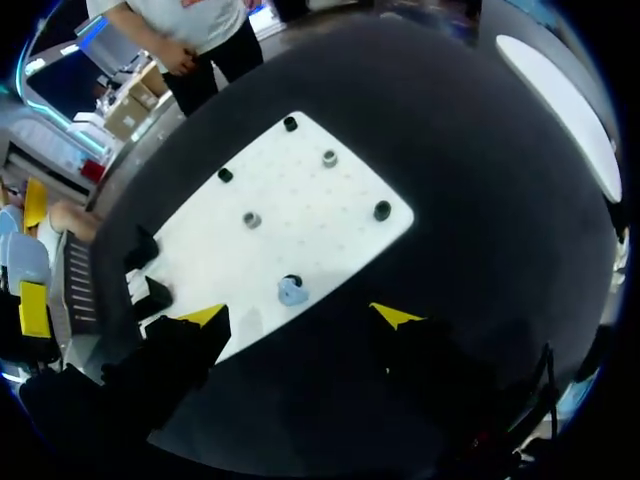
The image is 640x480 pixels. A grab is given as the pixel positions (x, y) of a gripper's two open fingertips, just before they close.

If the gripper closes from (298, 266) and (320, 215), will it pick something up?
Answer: No

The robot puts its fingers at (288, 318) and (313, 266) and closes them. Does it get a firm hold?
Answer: Yes

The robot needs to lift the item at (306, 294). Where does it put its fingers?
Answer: [[286, 314], [315, 273]]

